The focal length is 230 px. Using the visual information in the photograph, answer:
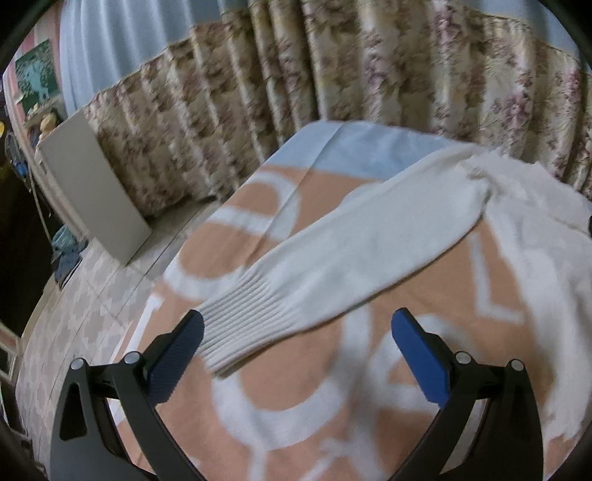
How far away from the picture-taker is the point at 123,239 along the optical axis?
108.0 centimetres

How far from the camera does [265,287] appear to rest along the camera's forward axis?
206 mm

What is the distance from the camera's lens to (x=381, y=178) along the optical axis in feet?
0.98

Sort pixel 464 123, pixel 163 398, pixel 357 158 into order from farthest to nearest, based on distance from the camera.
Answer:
1. pixel 464 123
2. pixel 357 158
3. pixel 163 398

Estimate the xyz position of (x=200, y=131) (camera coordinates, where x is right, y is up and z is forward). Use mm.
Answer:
(-448, 520, 904)

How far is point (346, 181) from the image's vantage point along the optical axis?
0.996 feet

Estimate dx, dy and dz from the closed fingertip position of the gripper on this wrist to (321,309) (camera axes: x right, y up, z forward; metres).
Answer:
(0.021, -0.020, 0.050)

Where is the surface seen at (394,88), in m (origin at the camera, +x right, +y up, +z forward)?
(0.269, 0.425, 0.478)

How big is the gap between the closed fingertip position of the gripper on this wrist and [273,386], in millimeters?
76

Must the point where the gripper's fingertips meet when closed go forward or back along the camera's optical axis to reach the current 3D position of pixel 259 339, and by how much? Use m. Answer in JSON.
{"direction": "forward", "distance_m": 0.039}

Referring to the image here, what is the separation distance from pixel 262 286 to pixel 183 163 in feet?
4.00

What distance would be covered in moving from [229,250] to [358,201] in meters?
0.16

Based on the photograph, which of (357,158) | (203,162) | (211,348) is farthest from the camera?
(203,162)

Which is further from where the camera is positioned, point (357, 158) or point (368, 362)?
point (357, 158)

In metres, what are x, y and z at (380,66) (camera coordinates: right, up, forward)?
(0.218, 0.457, 0.429)

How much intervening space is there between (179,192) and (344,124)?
125.5cm

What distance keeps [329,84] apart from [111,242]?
1.35 metres

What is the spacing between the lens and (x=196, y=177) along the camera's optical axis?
120.1 cm

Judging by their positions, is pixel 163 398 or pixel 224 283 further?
pixel 224 283

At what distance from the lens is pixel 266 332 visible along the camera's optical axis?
0.17 metres

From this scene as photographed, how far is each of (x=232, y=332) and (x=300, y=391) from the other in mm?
76

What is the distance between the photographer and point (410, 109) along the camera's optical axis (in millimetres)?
566

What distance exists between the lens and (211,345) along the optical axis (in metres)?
0.17

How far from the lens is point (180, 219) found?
1313 mm

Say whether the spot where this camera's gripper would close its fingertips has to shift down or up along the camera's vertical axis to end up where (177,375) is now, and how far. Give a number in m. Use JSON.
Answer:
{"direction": "down", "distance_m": 0.021}

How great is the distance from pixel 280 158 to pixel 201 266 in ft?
0.76
